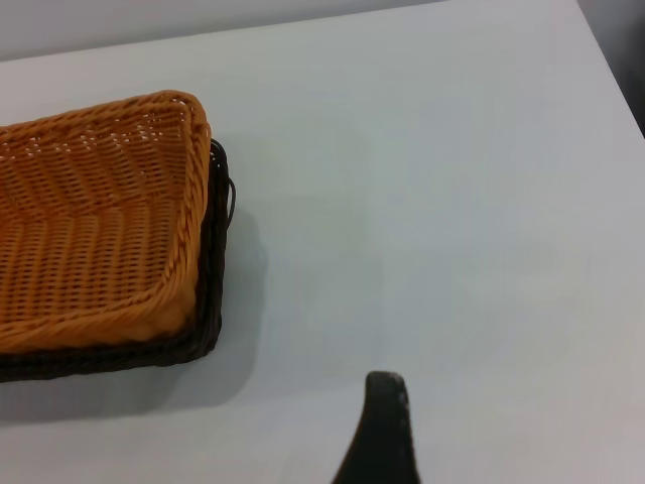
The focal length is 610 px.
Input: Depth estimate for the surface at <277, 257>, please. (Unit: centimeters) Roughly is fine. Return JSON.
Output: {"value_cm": 54}
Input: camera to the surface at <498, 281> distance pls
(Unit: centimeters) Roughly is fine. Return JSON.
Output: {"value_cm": 51}
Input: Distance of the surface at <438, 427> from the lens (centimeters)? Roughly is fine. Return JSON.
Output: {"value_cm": 46}
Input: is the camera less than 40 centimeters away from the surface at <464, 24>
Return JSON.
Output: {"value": false}
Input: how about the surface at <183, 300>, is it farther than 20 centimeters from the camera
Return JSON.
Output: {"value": true}
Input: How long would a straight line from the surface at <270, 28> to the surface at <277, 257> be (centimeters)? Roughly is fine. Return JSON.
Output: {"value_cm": 30}
